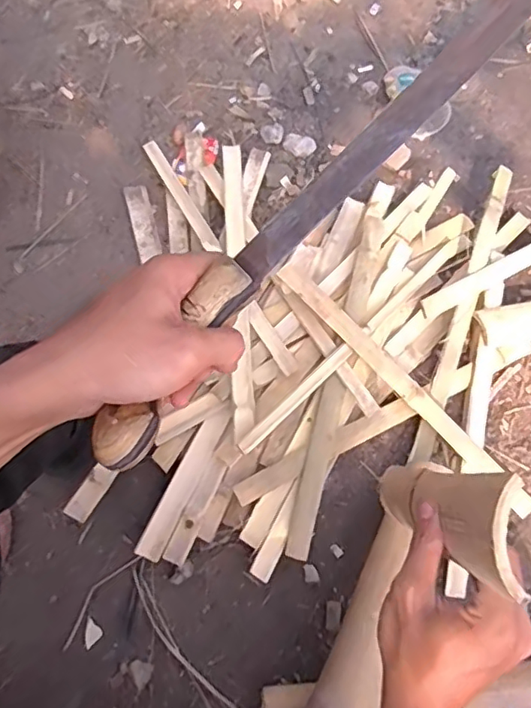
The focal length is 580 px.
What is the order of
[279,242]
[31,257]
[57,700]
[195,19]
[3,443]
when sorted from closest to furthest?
[3,443] → [279,242] → [57,700] → [31,257] → [195,19]

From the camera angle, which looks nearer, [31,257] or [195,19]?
[31,257]

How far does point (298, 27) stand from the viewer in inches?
45.93

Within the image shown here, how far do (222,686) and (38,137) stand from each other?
3.116 ft

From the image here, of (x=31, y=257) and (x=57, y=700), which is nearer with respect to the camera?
(x=57, y=700)

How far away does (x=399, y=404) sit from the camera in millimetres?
883

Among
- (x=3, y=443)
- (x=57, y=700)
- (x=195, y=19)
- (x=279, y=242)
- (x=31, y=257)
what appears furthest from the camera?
(x=195, y=19)

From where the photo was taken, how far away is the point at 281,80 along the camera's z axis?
1.114 m

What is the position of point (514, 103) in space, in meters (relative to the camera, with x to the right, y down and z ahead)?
(0.497, -0.498, 1.136)

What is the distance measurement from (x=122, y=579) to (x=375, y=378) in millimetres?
474

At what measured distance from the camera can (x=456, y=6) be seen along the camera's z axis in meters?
1.201

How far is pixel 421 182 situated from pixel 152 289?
0.846 metres

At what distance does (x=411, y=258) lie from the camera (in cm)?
96.8

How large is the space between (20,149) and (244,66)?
0.455m

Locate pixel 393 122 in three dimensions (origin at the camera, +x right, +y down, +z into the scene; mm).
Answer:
(76, -137, 339)

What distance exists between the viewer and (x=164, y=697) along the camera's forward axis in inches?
31.58

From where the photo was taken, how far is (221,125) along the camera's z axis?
1.071 m

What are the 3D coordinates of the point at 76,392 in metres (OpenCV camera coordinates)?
(-0.098, 0.020, 0.305)

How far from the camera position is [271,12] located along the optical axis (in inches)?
46.22

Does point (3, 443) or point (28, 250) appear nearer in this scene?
point (3, 443)

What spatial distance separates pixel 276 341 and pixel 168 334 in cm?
59.2

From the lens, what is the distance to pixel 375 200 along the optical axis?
100.3cm

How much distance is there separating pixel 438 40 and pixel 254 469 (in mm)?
945
